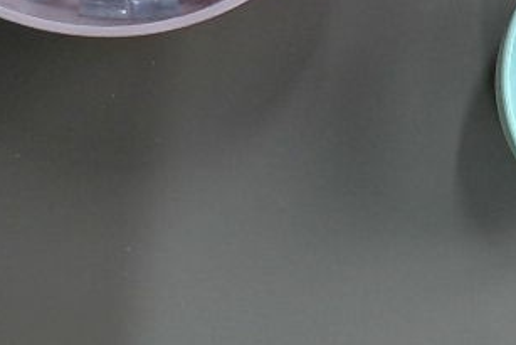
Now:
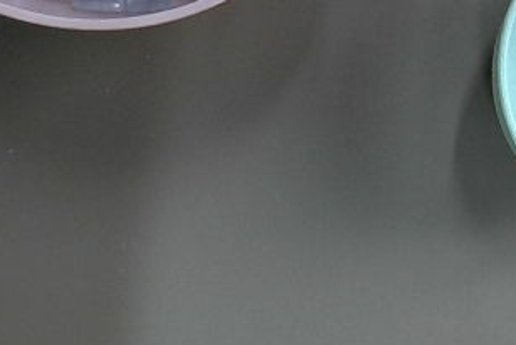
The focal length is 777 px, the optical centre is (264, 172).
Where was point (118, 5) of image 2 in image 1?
[125, 12]
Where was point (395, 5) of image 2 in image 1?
[399, 13]
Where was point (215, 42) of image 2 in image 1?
[220, 49]
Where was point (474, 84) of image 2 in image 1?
[477, 92]
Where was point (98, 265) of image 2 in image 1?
[102, 269]
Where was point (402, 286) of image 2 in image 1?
[405, 292]
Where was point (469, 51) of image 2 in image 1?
[472, 58]
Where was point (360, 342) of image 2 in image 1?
out of view
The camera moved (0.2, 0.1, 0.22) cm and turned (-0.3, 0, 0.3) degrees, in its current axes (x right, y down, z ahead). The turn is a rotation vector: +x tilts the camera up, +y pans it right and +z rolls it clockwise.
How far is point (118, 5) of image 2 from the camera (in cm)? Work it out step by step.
Match in image 1: (125, 12)
Lens distortion: small
With the camera's turn undone = (125, 12) rotated by (0.3, 0, -0.3) degrees = (124, 8)
Shift in x = 124 - 118 = 6 px, too small to triangulate
Depth by eye ≈ 31.1 cm
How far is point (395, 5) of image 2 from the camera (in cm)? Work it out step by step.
Match in image 1: (399, 13)
Lens distortion: small
With the camera's turn undone = (399, 13) rotated by (0.3, 0, -0.3) degrees = (398, 8)
Shift in x = 398 - 395 = 3 px, too small to triangulate
Depth by eye ≈ 36.6 cm
